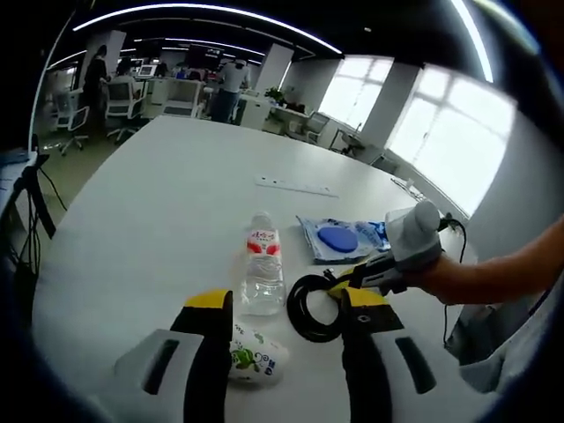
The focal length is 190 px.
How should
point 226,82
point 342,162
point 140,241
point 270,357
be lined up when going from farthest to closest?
point 226,82
point 342,162
point 140,241
point 270,357

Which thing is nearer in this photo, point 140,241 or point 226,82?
point 140,241

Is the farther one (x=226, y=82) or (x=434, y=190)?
(x=226, y=82)

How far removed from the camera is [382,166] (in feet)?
7.441

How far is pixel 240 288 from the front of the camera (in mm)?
239

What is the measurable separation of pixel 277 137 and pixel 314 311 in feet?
3.038

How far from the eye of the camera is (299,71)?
5.231 meters

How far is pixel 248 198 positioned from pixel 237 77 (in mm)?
2494

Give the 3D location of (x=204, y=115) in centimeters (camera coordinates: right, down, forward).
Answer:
(-133.4, -149.5, 248.7)

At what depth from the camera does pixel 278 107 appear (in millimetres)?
2975

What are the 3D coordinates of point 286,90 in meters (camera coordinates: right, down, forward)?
(-0.020, -4.368, 5.821)

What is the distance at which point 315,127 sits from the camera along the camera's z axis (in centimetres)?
305.5

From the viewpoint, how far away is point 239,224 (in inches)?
13.44

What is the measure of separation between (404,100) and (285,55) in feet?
13.985

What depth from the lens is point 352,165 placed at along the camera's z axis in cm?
111.8

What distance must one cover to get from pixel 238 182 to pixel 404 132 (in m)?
2.920

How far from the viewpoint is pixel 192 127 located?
2.247 ft

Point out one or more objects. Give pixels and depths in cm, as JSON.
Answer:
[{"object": "cup", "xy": [256, 358], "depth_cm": 12.5}, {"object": "bottle", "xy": [261, 272], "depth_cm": 21.4}]
